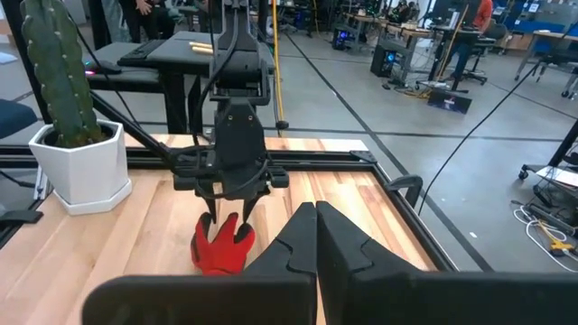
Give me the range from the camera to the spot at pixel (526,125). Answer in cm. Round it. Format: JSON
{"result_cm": 374}

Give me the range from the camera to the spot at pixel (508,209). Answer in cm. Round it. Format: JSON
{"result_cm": 217}

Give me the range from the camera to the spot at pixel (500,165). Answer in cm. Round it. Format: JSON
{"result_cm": 276}

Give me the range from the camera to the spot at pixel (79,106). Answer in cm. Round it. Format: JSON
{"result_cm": 48}

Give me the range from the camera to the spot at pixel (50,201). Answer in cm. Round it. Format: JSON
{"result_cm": 56}

